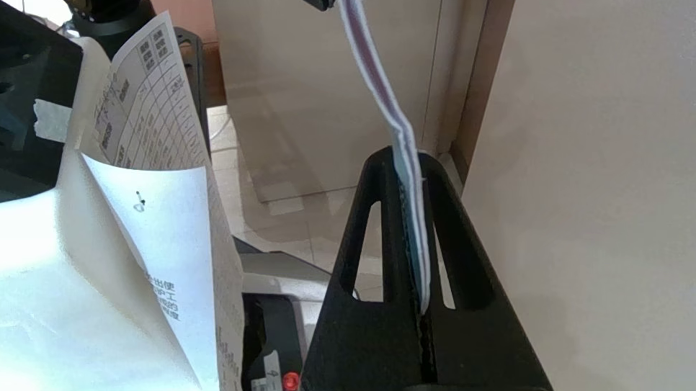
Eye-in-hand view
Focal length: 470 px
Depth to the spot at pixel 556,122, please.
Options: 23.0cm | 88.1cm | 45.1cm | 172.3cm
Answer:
45.1cm
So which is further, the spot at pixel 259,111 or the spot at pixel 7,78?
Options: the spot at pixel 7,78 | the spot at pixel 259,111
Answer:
the spot at pixel 259,111
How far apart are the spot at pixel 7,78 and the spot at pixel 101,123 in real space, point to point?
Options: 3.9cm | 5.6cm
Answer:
3.9cm
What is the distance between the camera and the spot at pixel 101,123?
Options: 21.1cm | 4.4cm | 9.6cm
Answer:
21.1cm
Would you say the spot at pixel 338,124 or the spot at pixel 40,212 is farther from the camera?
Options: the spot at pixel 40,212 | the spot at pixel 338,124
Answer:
the spot at pixel 338,124
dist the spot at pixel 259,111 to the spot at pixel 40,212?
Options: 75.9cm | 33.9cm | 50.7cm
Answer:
75.9cm
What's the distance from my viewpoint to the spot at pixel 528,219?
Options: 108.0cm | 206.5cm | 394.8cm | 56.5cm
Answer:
56.5cm
